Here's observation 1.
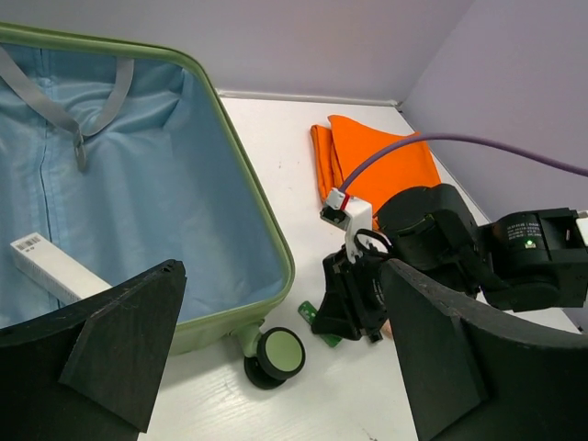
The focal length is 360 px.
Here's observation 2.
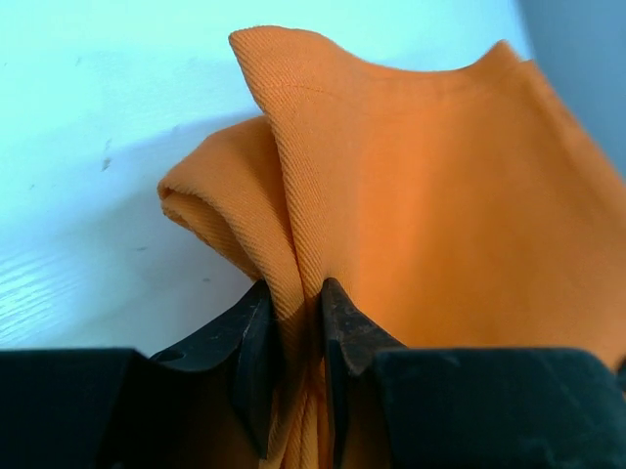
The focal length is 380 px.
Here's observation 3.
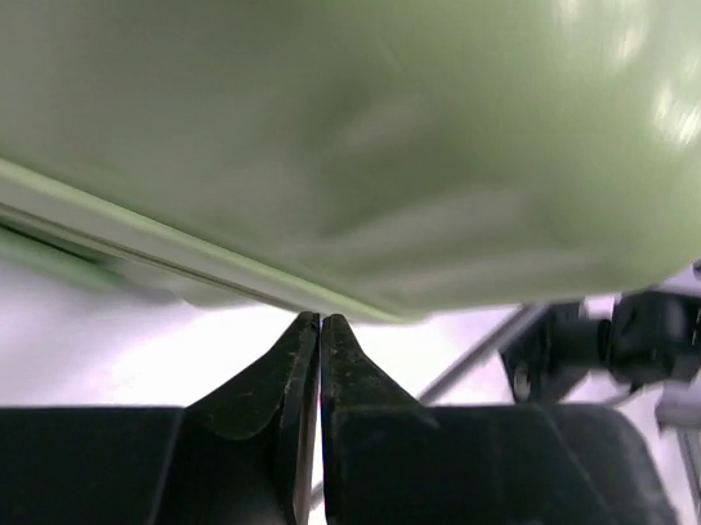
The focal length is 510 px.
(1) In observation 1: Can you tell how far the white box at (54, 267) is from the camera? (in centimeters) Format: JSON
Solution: {"answer_cm": 35.3}
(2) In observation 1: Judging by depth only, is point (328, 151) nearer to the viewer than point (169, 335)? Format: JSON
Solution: {"answer": false}
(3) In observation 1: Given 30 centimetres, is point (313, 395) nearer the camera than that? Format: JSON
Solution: {"answer": false}
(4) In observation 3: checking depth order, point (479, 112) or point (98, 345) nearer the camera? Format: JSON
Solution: {"answer": "point (479, 112)"}
